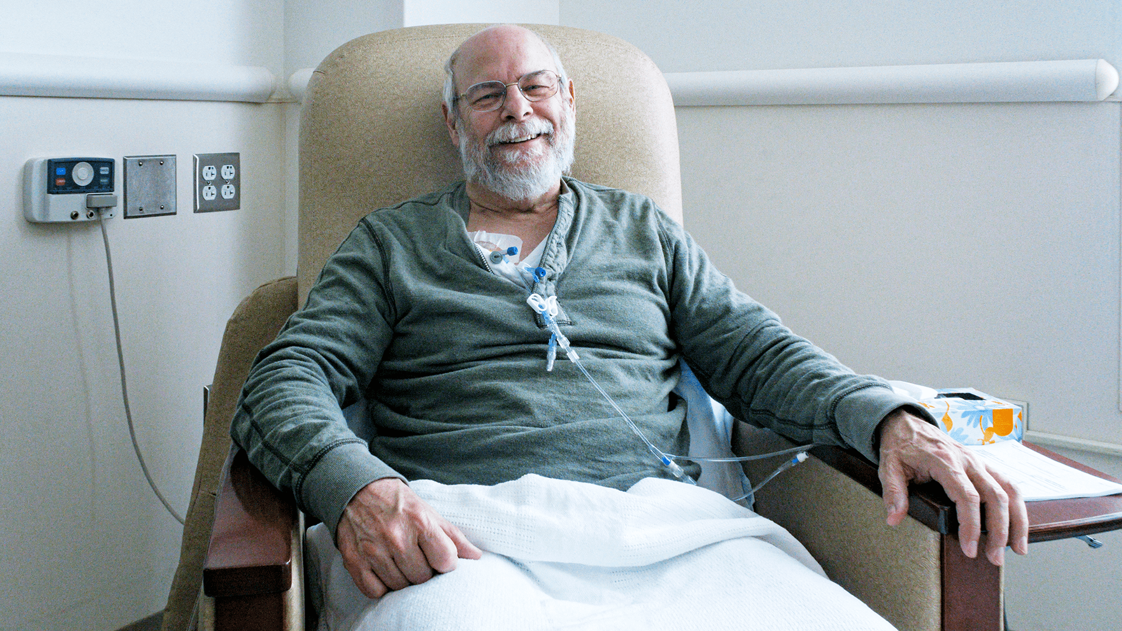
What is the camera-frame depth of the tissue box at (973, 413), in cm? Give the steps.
Edges: (929, 410), (1022, 410)
Physical size across the view ~ 12.8 cm
Size in the image = 1022 - 929 = 93 px
Focal length ~ 910 px
Distance = focal length * physical size / size in the image = 910 * 12.8 / 93 = 125.2 cm
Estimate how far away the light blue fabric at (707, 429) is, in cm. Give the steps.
Edges: (682, 359), (717, 492)
Physical size across the view ~ 20.7 cm
Size in the image = sqrt((717 - 682)**2 + (492 - 359)**2) = 138 px
Distance = focal length * physical size / size in the image = 910 * 20.7 / 138 = 136.5 cm
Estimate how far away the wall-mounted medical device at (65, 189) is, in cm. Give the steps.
Edges: (23, 187), (117, 187)
Physical size across the view ~ 15.7 cm
Size in the image = 117 - 23 = 94 px
Distance = focal length * physical size / size in the image = 910 * 15.7 / 94 = 152.0 cm
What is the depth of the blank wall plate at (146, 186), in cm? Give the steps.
Edges: (149, 155), (149, 216)
Physical size across the view ~ 11.1 cm
Size in the image = 216 - 155 = 61 px
Distance = focal length * physical size / size in the image = 910 * 11.1 / 61 = 165.6 cm
